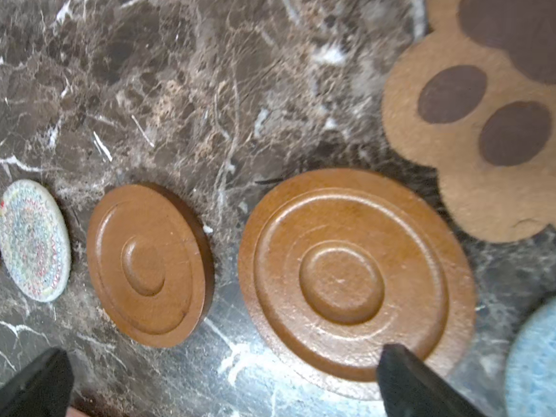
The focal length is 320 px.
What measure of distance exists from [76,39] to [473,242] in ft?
0.896

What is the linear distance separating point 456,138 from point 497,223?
0.117ft

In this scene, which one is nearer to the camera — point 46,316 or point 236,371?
point 236,371

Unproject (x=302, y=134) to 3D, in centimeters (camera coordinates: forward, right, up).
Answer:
(17.1, 1.2, 3.7)

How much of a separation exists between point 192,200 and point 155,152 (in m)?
0.041

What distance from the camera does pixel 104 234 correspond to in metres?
0.222

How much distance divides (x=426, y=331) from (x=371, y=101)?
0.100 meters

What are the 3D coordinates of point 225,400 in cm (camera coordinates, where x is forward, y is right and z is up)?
(22.2, -3.7, -11.9)

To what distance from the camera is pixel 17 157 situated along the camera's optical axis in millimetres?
260

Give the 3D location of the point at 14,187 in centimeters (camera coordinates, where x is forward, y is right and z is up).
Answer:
(25.5, -23.8, 1.7)

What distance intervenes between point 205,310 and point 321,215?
9.8 cm

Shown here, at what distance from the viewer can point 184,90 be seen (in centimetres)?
18.9

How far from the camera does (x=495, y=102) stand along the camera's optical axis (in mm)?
140

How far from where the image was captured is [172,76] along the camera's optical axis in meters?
0.190

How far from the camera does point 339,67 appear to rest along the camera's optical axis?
15.9 centimetres

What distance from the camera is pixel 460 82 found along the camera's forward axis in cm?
14.2

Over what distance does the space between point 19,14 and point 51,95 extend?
0.073 meters

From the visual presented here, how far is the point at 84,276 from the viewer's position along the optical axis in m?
0.255

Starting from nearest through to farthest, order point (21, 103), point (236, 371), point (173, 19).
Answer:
point (173, 19)
point (236, 371)
point (21, 103)

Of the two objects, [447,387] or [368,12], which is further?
[368,12]

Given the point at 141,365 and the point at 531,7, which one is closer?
the point at 531,7

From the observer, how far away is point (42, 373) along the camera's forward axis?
75mm

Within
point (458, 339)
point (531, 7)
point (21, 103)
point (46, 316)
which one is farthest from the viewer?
point (46, 316)
